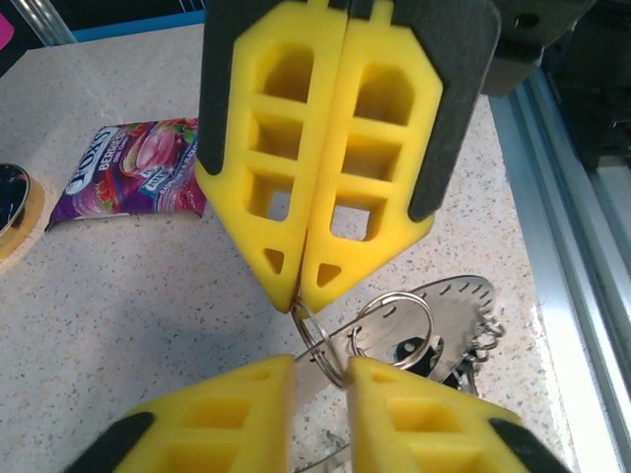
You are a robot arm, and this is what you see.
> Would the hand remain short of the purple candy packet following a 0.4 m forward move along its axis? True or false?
false
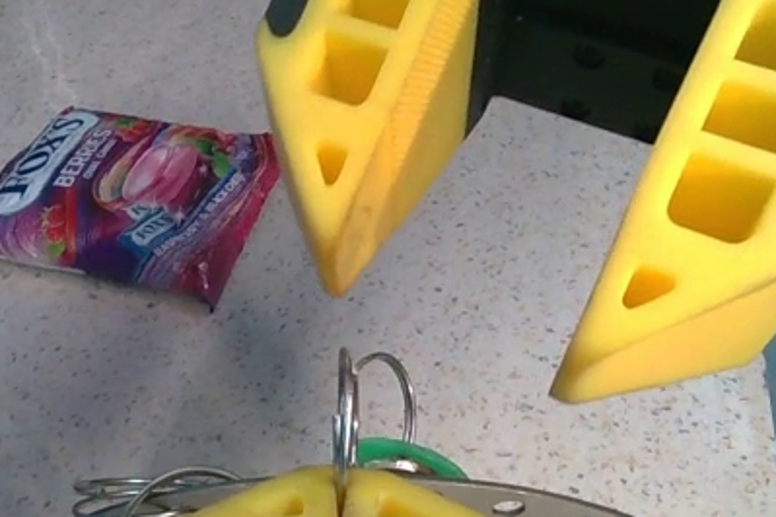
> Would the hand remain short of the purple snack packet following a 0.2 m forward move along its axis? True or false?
true
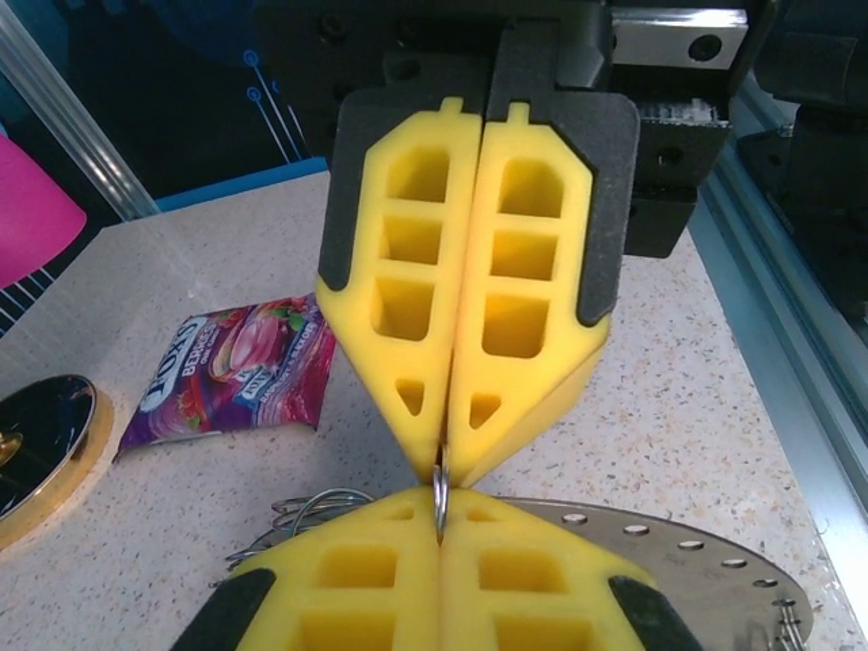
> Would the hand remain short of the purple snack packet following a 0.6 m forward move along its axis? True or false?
false
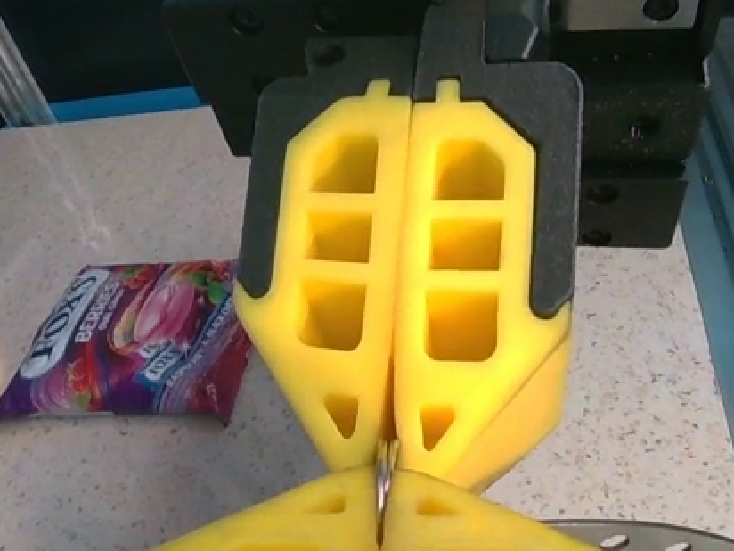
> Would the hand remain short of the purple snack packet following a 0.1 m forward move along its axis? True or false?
true
